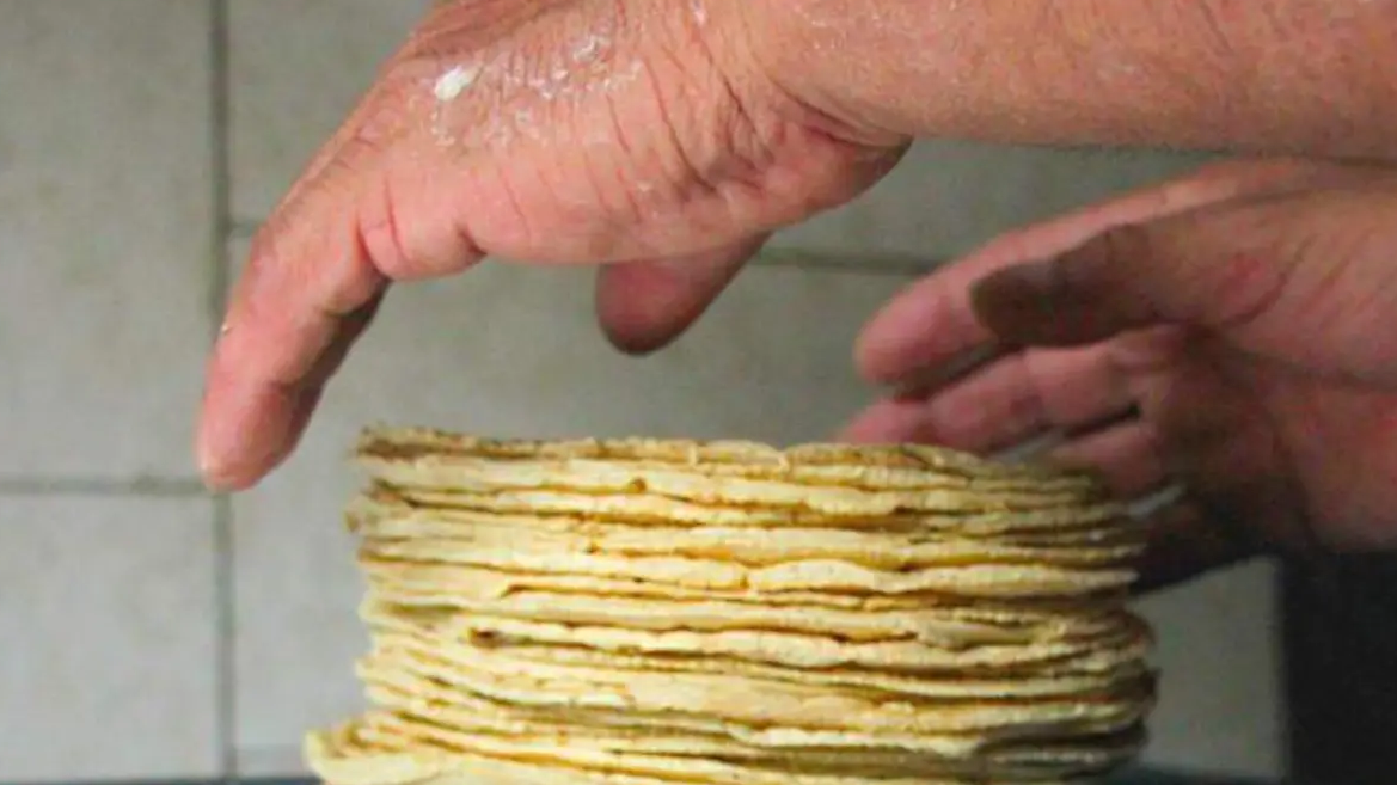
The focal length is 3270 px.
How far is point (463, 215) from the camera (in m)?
0.585
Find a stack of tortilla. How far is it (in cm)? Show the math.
Pixel: (725, 654)
Endpoints: (365, 660), (1147, 639)
Apparent size = sqrt((1147 - 365)^2 + (660 - 639)^2) = 782 px
True size: about 14.0 cm
Distance = focal length * true size / apparent size = 3270 * 14.0 / 782 = 58.5 cm
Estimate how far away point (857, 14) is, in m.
0.538
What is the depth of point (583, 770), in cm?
57.2
